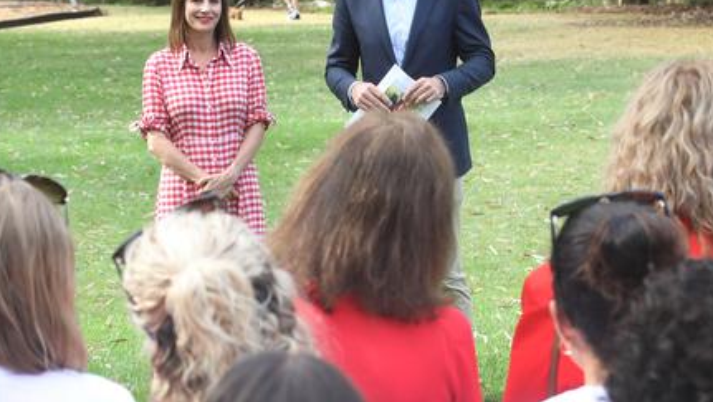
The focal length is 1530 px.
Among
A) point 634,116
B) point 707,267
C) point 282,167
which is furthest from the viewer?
point 282,167

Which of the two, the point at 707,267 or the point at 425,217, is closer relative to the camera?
the point at 707,267

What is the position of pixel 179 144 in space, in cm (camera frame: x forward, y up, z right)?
(665, 25, -77)

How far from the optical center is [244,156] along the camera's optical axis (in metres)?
6.63

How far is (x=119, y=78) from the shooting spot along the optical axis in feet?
66.8

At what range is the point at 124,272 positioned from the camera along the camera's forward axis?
3134mm

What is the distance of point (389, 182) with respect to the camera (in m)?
3.80

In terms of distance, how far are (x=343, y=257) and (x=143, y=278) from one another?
95cm

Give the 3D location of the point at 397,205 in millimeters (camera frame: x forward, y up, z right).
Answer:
(3789, -12, 102)

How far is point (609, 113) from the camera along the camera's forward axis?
53.5 ft

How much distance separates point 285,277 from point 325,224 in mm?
877

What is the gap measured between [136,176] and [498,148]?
3502mm

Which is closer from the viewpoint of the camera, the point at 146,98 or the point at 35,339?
the point at 35,339

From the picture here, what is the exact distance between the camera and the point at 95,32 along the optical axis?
29090mm

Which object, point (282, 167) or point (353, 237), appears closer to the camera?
point (353, 237)

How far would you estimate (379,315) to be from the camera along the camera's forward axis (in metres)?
3.77

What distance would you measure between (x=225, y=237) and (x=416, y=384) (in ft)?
3.18

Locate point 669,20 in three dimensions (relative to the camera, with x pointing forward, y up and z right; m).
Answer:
(30.87, 3.62, 6.27)

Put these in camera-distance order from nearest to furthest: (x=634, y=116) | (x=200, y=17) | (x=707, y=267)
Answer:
(x=707, y=267) < (x=634, y=116) < (x=200, y=17)

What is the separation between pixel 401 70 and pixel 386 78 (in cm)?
10

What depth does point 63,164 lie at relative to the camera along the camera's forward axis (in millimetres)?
13157

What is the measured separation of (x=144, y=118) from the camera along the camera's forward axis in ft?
21.8

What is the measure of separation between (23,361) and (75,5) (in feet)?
112
